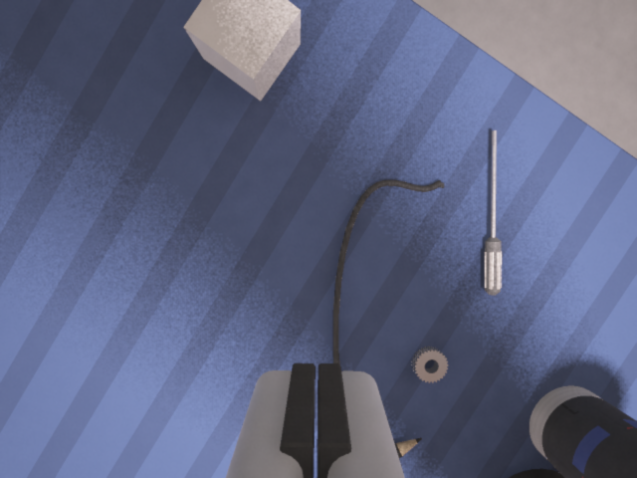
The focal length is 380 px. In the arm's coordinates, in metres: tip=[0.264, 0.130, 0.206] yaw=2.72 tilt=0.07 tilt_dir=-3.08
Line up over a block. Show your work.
Block: at (247, 39)
Spot straight below the gripper: (303, 273)
Gap right in the image ~ -0.034 m
Gap up in the image ~ 0.138 m
Image right, in the arm's axes = (cos(yaw), sin(yaw)) = (cos(2.72), sin(2.72)) = (-0.912, 0.409)
Image up, in the arm's axes = (-sin(yaw), cos(yaw)) = (-0.409, -0.912)
Move = gap right * image right + gap up * image up = -0.034 * (-0.912, 0.409) + 0.138 * (-0.409, -0.912) = (-0.025, -0.140) m
Target = tip + move = (0.264, 0.130) + (-0.025, -0.140) = (0.239, -0.010) m
Distance to move = sqrt((-0.025)**2 + (-0.140)**2) = 0.142 m
Lined up before the move (within 0.02 m)? 0.142 >= 0.02, so no
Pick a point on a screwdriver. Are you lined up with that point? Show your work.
Screwdriver: at (493, 241)
Spot straight below the gripper: (303, 273)
Gap right in the image ~ 0.131 m
Gap up in the image ~ 0.025 m
Image right, in the arm's axes = (cos(yaw), sin(yaw)) = (cos(2.72), sin(2.72)) = (-0.912, 0.409)
Image up, in the arm's axes = (-sin(yaw), cos(yaw)) = (-0.409, -0.912)
Move = gap right * image right + gap up * image up = 0.131 * (-0.912, 0.409) + 0.025 * (-0.409, -0.912) = (-0.130, 0.031) m
Target = tip + move = (0.264, 0.130) + (-0.130, 0.031) = (0.134, 0.161) m
Distance to move = sqrt((-0.130)**2 + 0.031**2) = 0.134 m
Lined up (within 0.02 m)? 0.134 >= 0.02, so no
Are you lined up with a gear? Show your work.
Gear: at (435, 369)
Spot straight below the gripper: (303, 273)
Gap right in the image ~ 0.096 m
Gap up in the image ~ -0.069 m
Image right, in the arm's axes = (cos(yaw), sin(yaw)) = (cos(2.72), sin(2.72)) = (-0.912, 0.409)
Image up, in the arm's axes = (-sin(yaw), cos(yaw)) = (-0.409, -0.912)
Move = gap right * image right + gap up * image up = 0.096 * (-0.912, 0.409) + (-0.069) * (-0.409, -0.912) = (-0.059, 0.102) m
Target = tip + move = (0.264, 0.130) + (-0.059, 0.102) = (0.205, 0.232) m
Distance to move = sqrt((-0.059)**2 + 0.102**2) = 0.118 m
Lined up (within 0.02 m)? 0.118 >= 0.02, so no
